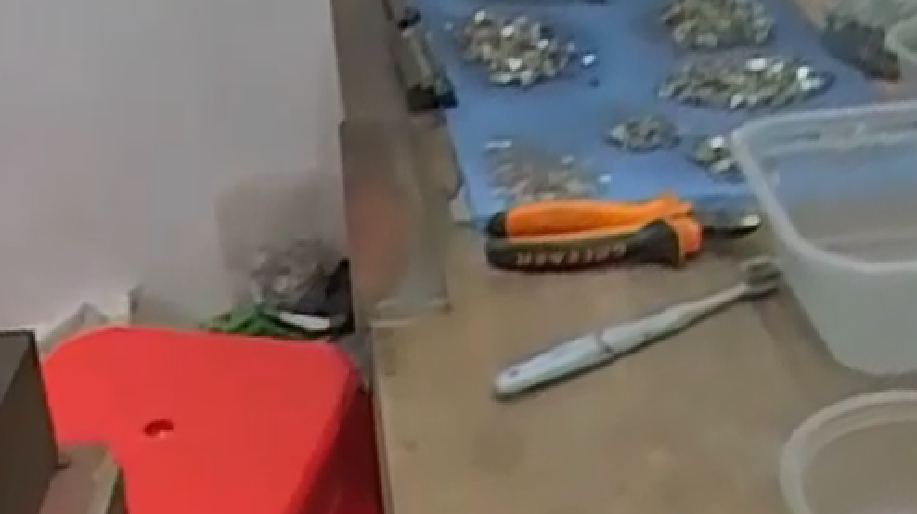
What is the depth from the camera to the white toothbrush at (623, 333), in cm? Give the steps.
Edge pixels: (493, 390), (777, 268)
Actual size across the line of sight: about 15.9 cm
Size in the image = sqrt((777 - 493)^2 + (390 - 268)^2) = 309 px
Focal length: about 1360 px
Distance = focal length * actual size / size in the image = 1360 * 15.9 / 309 = 70.0 cm
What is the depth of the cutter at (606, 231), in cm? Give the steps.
Edge pixels: (487, 236), (760, 224)
Actual size across the line of sight: about 15.7 cm
Size in the image = sqrt((760 - 487)^2 + (236 - 224)^2) = 273 px
Distance = focal length * actual size / size in the image = 1360 * 15.7 / 273 = 78.2 cm
